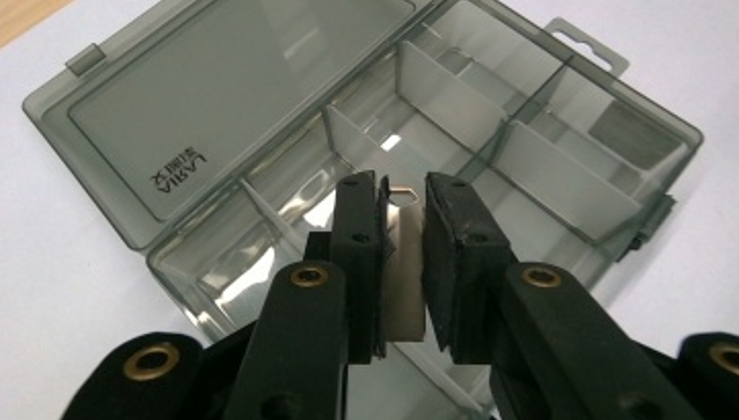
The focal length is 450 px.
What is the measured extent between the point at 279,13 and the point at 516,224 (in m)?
0.180

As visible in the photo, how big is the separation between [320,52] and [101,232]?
5.80 inches

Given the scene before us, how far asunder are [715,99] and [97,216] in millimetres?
327

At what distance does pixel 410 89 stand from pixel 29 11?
0.259 metres

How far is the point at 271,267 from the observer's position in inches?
8.16

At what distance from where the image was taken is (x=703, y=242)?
20.7 centimetres

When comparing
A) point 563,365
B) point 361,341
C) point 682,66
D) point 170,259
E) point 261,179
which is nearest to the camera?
point 563,365

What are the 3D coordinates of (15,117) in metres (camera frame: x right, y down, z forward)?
(-0.193, -0.050, 0.242)

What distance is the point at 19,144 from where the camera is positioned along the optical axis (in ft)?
0.775

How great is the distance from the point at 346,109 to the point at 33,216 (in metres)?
0.166

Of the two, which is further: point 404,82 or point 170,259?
point 404,82

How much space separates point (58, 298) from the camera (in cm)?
20.5

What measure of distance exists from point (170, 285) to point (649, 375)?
0.525 ft

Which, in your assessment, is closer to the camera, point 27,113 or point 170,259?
point 170,259

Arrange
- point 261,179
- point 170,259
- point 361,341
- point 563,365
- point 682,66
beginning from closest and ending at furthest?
point 563,365
point 361,341
point 170,259
point 261,179
point 682,66

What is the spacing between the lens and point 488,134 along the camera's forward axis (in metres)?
0.204

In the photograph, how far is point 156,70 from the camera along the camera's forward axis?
24.5 centimetres

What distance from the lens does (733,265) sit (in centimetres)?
20.3

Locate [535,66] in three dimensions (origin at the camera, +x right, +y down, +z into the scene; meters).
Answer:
(0.082, -0.071, 0.218)

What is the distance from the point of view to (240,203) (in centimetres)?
21.8

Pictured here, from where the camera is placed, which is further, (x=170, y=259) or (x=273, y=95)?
(x=273, y=95)

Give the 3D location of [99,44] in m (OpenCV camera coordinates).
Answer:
(-0.158, -0.097, 0.260)

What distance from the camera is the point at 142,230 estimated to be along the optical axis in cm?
19.8
